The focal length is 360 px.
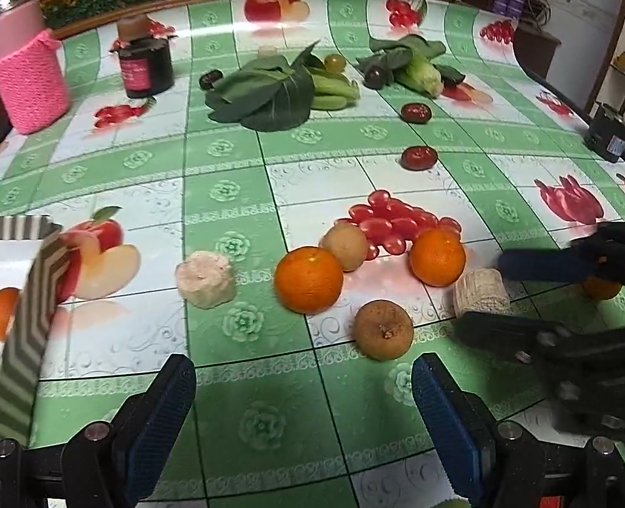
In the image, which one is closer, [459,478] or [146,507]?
[459,478]

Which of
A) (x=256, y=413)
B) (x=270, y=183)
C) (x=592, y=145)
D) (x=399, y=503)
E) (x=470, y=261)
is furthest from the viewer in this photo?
(x=592, y=145)

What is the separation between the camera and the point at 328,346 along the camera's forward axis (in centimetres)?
16.2

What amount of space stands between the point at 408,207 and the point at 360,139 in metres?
0.081

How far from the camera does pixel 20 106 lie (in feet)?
0.835

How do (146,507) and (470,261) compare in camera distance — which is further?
(470,261)

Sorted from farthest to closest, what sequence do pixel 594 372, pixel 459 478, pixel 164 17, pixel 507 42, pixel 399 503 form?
pixel 507 42 > pixel 164 17 > pixel 399 503 > pixel 594 372 > pixel 459 478

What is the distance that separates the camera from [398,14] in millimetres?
438

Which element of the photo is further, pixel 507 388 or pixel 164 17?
pixel 164 17

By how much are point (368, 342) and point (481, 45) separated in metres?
0.575

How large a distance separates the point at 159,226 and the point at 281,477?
15.7 centimetres

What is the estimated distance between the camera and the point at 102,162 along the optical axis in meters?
0.245

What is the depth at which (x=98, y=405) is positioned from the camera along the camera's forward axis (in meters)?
0.131

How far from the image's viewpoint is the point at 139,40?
0.941 ft

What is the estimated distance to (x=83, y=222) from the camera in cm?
20.2

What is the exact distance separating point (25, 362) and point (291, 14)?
0.496m

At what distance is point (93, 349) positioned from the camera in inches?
5.84

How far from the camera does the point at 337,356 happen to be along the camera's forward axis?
158 millimetres

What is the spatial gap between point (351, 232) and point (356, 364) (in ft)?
0.216

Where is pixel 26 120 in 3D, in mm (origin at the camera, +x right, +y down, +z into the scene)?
(-305, -147, 269)

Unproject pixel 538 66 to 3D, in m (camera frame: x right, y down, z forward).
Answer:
(1.056, -0.880, 1.235)

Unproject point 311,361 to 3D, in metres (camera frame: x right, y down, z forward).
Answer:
(-0.001, 0.049, 0.156)

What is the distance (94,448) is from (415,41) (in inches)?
18.27
